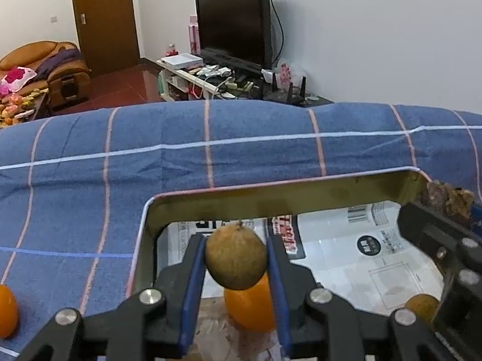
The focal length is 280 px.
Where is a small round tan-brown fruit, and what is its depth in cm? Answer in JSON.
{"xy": [236, 259], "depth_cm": 10.4}
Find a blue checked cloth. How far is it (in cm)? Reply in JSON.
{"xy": [37, 207], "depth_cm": 21.8}
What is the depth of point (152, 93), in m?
2.88
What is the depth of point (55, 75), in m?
2.47
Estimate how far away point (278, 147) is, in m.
0.22
